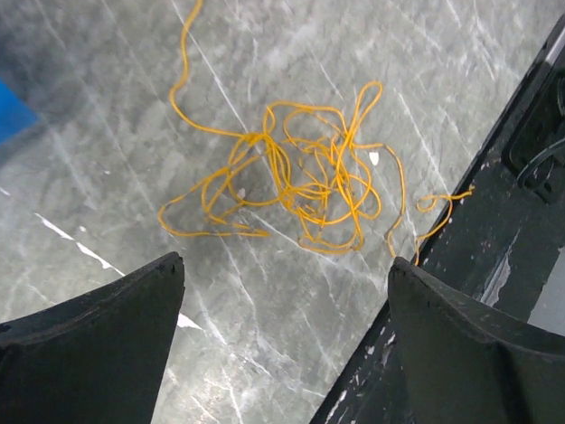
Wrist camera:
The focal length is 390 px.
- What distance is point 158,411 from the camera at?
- 23.8 centimetres.
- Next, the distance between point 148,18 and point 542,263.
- 36.7 centimetres.
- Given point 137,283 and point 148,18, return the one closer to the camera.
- Point 137,283.
